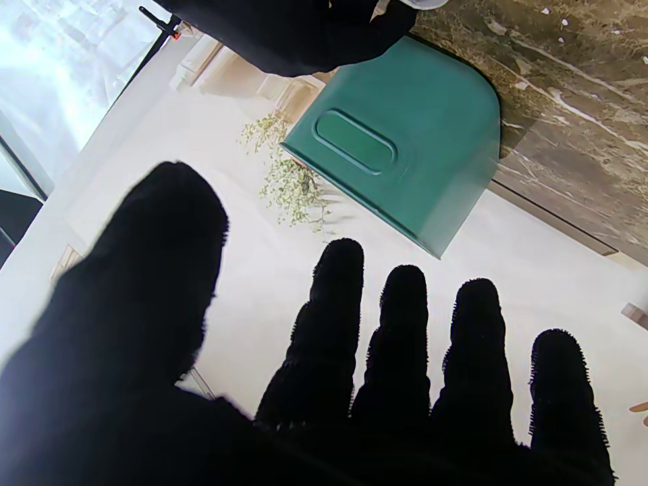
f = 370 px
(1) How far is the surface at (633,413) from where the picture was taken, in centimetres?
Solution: 45.0 cm.
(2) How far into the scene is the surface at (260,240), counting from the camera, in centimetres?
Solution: 80.9 cm.
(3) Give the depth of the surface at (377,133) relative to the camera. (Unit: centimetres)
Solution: 30.1 cm.
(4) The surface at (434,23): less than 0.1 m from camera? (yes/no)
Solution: No.
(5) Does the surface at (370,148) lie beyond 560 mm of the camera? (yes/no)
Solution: No.
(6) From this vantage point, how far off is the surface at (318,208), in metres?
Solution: 0.754 m.
